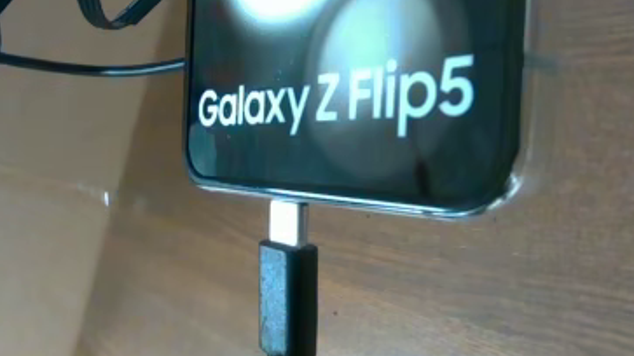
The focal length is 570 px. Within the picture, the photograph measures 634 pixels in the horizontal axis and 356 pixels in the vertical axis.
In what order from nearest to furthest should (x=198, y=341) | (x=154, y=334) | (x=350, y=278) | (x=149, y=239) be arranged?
(x=350, y=278), (x=198, y=341), (x=154, y=334), (x=149, y=239)

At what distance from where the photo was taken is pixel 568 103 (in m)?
0.36

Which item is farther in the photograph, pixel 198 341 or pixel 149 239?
pixel 149 239

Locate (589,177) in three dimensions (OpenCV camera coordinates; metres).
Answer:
(0.159, 0.000, 0.337)

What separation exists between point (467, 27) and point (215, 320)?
1.820 ft

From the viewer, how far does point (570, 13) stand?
0.37m

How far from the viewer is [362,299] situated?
441mm

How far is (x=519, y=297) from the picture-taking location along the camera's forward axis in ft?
1.15

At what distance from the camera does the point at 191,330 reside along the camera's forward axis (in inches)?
24.08

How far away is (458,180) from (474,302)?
0.33 meters

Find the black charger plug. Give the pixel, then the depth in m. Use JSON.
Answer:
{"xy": [285, 297], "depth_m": 0.089}

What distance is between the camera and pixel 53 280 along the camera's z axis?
2.678 ft

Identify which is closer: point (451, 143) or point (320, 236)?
point (451, 143)

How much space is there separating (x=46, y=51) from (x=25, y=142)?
0.429 feet

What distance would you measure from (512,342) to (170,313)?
1.397 ft

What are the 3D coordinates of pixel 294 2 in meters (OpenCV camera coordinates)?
(-0.003, -0.026, 0.085)

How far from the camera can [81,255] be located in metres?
0.83

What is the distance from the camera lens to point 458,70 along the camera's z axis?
0.07 metres
